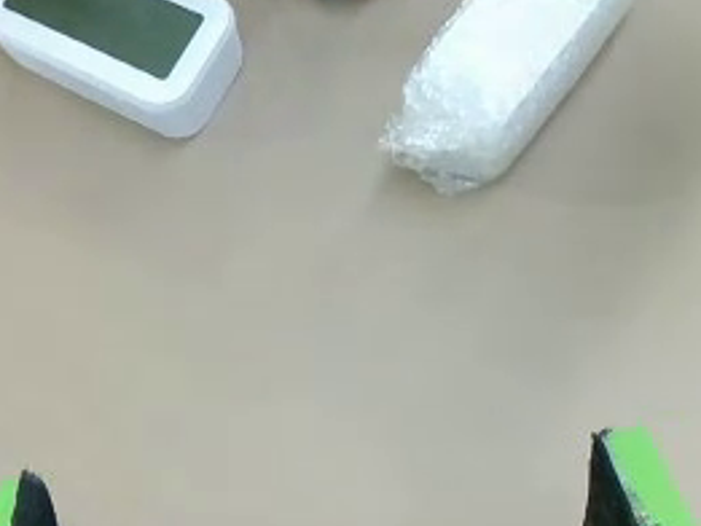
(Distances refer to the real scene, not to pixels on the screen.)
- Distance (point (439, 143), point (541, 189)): 88 mm
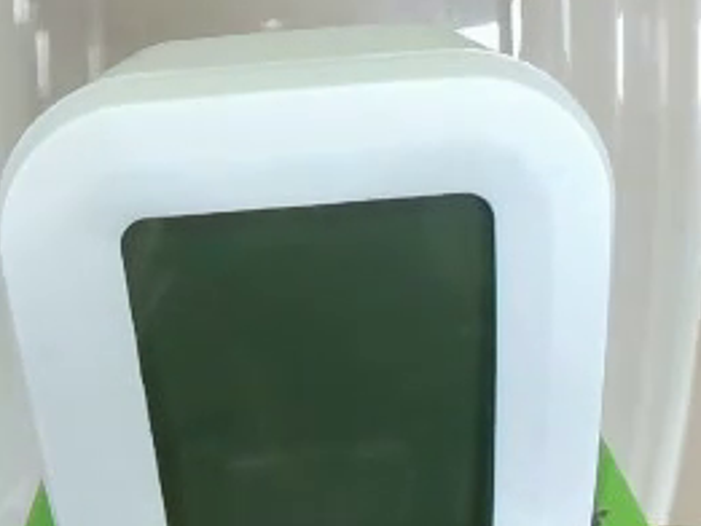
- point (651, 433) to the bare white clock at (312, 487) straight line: 162 mm
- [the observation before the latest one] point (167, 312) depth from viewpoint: 484 mm
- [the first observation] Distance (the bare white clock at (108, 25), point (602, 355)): 299 mm
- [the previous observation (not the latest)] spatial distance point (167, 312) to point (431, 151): 158 mm
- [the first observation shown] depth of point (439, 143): 427 mm
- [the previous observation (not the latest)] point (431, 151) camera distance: 430 mm
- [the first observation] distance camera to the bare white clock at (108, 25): 476 mm
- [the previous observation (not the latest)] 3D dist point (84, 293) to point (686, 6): 364 mm
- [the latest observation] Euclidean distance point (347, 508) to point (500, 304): 33 mm
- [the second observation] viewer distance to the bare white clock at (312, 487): 118 mm
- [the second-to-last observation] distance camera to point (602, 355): 468 mm
